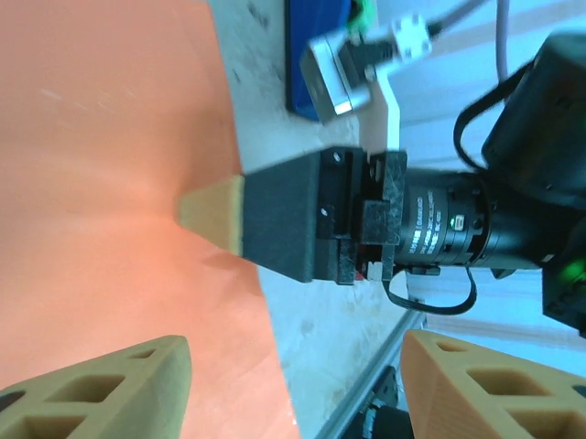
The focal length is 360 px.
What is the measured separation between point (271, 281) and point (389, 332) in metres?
0.322

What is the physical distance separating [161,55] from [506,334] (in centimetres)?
73.9

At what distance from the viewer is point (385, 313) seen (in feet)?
1.825

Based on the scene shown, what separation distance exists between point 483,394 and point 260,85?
31.1cm

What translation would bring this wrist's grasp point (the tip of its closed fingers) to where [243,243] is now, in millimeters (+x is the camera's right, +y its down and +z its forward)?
(-22, -22, 66)

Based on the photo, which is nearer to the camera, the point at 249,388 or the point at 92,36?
the point at 92,36

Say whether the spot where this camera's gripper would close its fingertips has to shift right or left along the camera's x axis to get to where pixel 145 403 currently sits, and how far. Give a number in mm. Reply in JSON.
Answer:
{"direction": "left", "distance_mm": 29}

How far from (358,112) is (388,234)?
0.074m

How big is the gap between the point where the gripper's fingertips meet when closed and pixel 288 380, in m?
0.283

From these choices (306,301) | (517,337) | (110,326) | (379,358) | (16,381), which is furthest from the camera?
(517,337)

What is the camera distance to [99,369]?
0.072 m

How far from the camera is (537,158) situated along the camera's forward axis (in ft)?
0.516

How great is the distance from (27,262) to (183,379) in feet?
0.238

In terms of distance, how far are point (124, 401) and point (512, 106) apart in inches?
7.33

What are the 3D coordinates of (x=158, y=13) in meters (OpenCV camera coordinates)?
(-0.059, -0.093, 0.161)

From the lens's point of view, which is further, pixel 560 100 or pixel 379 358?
pixel 379 358

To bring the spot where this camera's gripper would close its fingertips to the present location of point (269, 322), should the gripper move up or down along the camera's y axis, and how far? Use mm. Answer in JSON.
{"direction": "down", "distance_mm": 28}

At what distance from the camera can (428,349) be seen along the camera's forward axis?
0.078 metres

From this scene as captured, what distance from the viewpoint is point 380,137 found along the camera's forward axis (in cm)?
17.9

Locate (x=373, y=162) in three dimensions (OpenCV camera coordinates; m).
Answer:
(0.037, -0.024, 0.159)

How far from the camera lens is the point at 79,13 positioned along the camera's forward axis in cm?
13.2

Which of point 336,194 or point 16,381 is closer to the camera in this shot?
point 16,381

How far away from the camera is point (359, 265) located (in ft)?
0.539

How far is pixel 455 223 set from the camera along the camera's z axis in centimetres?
17.8

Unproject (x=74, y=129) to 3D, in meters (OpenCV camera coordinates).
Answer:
(-0.077, -0.032, 0.127)

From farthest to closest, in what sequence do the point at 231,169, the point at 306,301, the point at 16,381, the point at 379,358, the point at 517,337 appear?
the point at 517,337 → the point at 379,358 → the point at 306,301 → the point at 231,169 → the point at 16,381

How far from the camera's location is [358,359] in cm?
47.5
